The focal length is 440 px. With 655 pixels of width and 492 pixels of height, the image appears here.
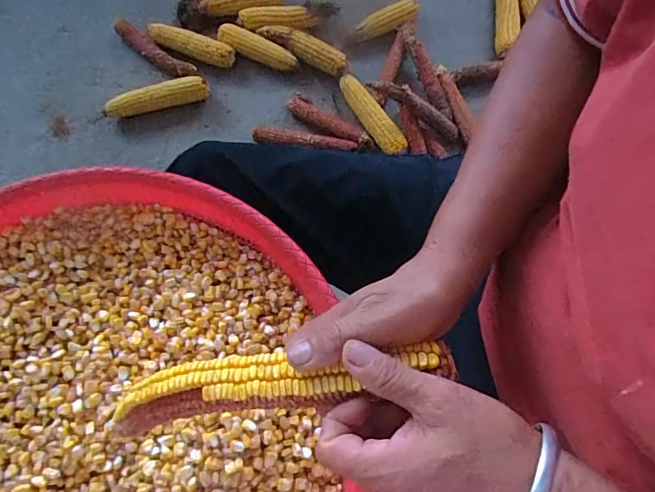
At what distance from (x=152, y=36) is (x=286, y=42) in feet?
0.924

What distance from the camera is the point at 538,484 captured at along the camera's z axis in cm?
22.4

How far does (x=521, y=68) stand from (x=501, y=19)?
795 millimetres

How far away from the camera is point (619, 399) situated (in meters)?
0.227

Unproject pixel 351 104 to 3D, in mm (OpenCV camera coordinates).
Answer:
(49, -294, 912)

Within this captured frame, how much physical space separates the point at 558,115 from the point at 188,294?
329mm

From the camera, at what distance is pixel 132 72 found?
0.934 m

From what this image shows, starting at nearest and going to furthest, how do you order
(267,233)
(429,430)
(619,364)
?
(619,364) < (429,430) < (267,233)

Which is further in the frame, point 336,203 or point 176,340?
point 336,203

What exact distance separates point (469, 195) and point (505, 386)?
0.154 meters

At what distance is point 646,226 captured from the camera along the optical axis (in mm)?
194

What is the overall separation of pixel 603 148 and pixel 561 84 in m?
0.098

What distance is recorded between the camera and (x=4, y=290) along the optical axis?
40.8 centimetres

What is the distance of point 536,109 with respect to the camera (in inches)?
12.04

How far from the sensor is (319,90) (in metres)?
0.927

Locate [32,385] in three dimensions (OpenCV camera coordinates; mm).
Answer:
(-264, 125, 392)

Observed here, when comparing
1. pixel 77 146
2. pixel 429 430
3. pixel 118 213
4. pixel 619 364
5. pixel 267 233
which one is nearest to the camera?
pixel 619 364

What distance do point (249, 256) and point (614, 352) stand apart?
30.2cm

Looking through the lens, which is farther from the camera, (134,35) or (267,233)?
(134,35)

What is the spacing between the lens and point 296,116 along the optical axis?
36.28 inches

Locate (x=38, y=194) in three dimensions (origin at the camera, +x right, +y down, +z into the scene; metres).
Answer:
(-0.267, -0.048, 0.404)

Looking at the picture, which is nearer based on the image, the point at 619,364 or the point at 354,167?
the point at 619,364

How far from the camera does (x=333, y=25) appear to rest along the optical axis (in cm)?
96.6
